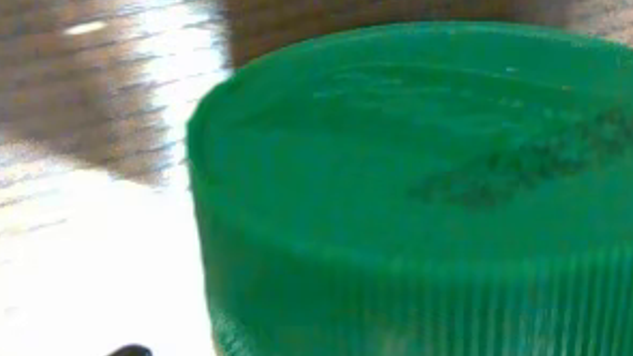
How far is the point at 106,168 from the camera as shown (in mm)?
120

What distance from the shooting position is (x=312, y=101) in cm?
8.5

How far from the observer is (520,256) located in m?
0.060

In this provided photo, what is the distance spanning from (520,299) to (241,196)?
0.095 feet

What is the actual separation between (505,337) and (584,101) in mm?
34

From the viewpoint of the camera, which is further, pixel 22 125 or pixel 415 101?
pixel 22 125

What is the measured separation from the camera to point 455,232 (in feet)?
0.210

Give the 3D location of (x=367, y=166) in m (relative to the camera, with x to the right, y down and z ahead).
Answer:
(0.006, -0.001, 0.074)

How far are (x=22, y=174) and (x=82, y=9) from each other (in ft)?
0.096

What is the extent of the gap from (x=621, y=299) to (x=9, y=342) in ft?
0.365

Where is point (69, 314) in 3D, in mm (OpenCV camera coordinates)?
(-42, 24, 134)

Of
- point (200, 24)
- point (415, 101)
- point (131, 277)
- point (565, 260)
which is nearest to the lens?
point (565, 260)

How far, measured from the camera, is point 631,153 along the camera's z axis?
0.072 metres

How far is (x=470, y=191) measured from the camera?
69mm

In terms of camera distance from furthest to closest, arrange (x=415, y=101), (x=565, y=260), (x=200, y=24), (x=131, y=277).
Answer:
(x=131, y=277)
(x=200, y=24)
(x=415, y=101)
(x=565, y=260)

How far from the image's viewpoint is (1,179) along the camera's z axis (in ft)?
0.395

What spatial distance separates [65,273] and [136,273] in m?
0.011

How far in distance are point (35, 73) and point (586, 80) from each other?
8.0 centimetres

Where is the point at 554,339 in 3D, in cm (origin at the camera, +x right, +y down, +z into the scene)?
(2.2, 1.5, 6.2)

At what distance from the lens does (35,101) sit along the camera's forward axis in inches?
4.50

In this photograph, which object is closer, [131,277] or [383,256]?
[383,256]

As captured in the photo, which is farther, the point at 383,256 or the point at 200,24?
the point at 200,24

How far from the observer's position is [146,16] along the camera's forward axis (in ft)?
0.355
